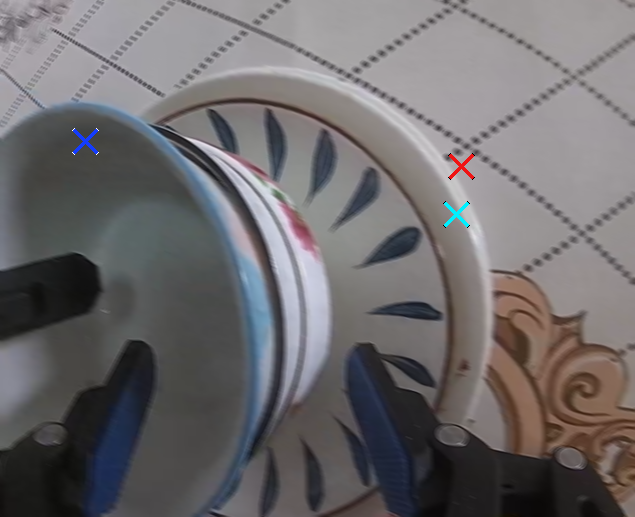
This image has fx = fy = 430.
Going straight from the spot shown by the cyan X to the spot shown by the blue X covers 0.115m.
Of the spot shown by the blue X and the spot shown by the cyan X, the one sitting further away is the spot shown by the cyan X.
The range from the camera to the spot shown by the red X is 0.173m.
